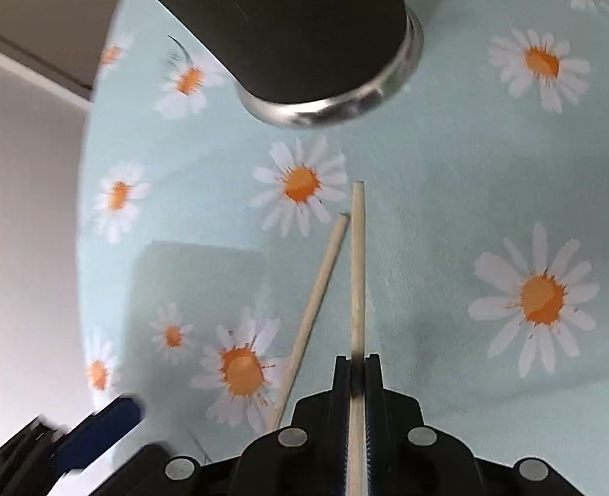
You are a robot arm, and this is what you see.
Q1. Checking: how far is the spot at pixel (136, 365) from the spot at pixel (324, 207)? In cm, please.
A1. Estimated: 16.0 centimetres.

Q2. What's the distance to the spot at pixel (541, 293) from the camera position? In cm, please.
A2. About 13.8 centimetres from the camera.

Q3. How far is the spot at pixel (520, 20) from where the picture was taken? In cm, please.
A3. Somewhere near 15.9 centimetres.

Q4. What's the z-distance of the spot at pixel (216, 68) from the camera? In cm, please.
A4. 22.9 centimetres.

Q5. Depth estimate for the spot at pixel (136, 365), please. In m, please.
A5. The camera is 0.214 metres from the spot at pixel (136, 365).

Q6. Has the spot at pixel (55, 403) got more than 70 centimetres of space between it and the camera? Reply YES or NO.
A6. YES

